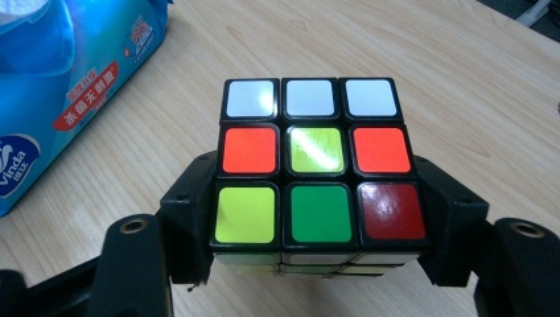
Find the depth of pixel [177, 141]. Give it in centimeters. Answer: 20.4cm
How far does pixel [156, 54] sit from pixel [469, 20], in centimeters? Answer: 32.0cm
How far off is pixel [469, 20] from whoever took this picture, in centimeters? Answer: 30.3cm
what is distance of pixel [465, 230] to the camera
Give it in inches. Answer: 2.7in
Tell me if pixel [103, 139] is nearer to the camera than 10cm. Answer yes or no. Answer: no
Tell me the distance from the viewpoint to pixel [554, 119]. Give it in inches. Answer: 9.4in
